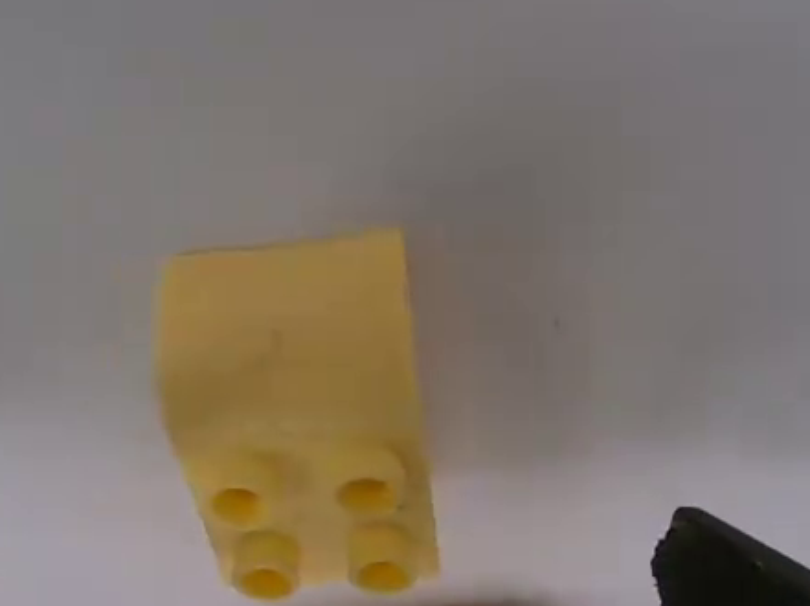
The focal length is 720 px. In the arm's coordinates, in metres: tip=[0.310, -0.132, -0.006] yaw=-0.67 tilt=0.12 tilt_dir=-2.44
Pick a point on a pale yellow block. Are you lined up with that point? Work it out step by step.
Pale yellow block: pixel (289, 364)
Going straight down, the gripper lands at: (317, 527)
Gap right in the image ≈ -0.003 m
Gap up in the image ≈ 0.027 m
Image right, in the arm's axes = (cos(yaw), sin(yaw)) = (cos(-0.67), sin(-0.67)) = (0.784, -0.621)
Image up, in the arm's axes = (-sin(yaw), cos(yaw)) = (0.621, 0.784)
Move = gap right × image right + gap up × image up = -0.003 × (0.784, -0.621) + 0.027 × (0.621, 0.784) = (0.014, 0.023) m
New position = tip + move = (0.310, -0.132) + (0.014, 0.023) = (0.324, -0.109) m
Length of the move = √(0.014² + 0.023²) = 0.027 m
Lined up (within 0.02 m)? 0.027 ≥ 0.02, so no
